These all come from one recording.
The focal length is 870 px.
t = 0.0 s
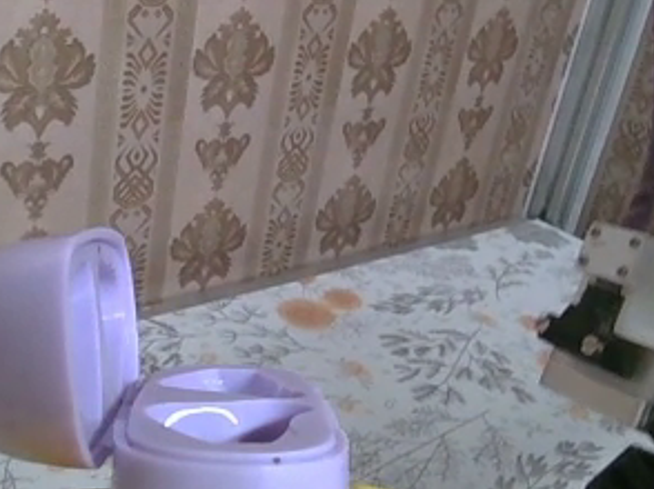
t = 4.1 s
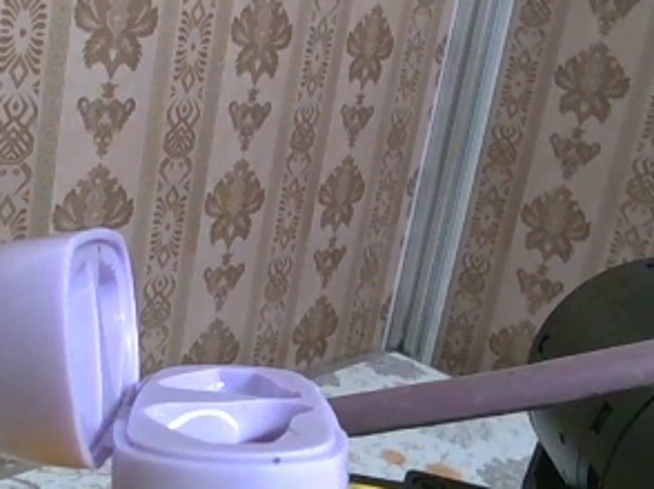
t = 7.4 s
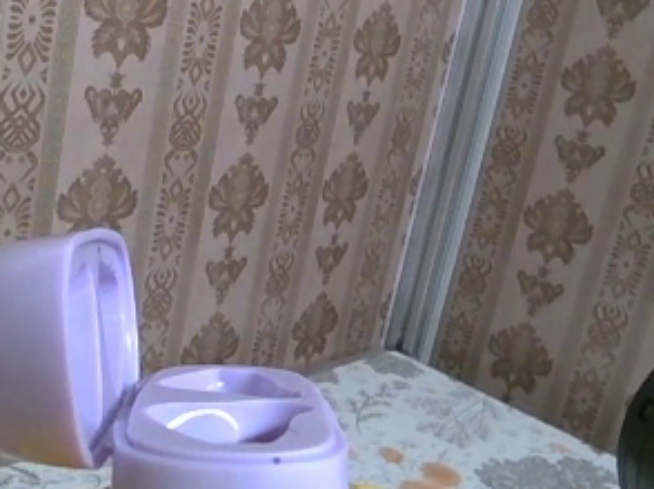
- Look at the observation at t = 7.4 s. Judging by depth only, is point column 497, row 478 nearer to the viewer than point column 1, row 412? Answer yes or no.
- no
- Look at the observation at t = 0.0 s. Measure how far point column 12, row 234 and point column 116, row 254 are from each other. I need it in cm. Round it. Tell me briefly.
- Looks like 46cm.
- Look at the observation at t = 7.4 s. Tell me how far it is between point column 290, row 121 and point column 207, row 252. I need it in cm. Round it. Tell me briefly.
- 13cm or so.
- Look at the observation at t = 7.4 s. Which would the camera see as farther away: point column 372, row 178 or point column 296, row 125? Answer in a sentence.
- Point column 372, row 178 lies farther out.
